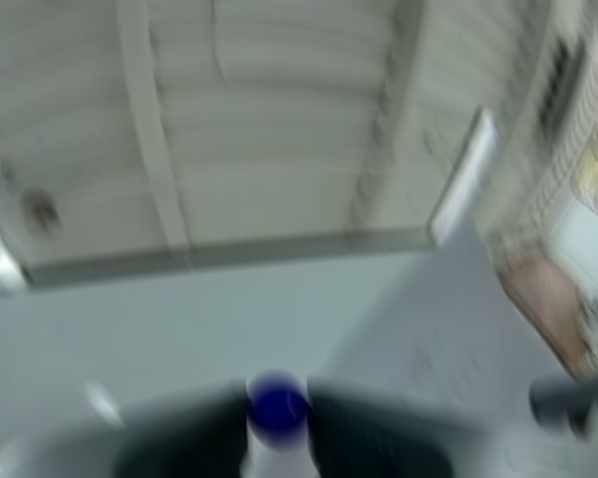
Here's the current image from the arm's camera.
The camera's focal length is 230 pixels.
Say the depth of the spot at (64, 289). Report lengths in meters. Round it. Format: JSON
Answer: {"value_m": 0.2}
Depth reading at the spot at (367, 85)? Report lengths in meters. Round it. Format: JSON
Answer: {"value_m": 1.4}
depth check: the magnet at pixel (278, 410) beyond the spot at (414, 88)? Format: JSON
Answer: {"value": false}
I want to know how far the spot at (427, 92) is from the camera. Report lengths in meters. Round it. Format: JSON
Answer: {"value_m": 1.6}
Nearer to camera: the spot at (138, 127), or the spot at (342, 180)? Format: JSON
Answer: {"value": "spot at (138, 127)"}
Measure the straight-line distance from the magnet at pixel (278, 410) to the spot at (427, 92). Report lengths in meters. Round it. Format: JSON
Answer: {"value_m": 2.1}
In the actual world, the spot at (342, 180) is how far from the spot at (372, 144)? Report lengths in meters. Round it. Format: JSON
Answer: {"value_m": 0.3}
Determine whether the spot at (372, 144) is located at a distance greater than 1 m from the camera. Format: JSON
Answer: {"value": true}
